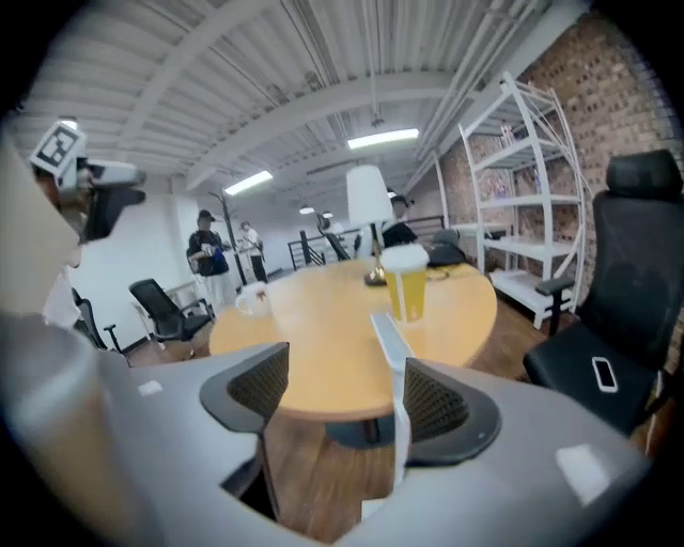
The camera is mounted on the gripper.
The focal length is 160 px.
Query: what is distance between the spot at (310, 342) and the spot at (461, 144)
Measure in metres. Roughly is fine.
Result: 3.7 metres
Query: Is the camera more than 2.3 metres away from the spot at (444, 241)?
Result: No
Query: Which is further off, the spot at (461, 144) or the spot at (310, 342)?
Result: The spot at (461, 144)
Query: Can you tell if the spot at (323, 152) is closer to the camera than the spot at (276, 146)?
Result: No
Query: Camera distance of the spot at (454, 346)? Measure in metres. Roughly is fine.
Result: 0.2 metres
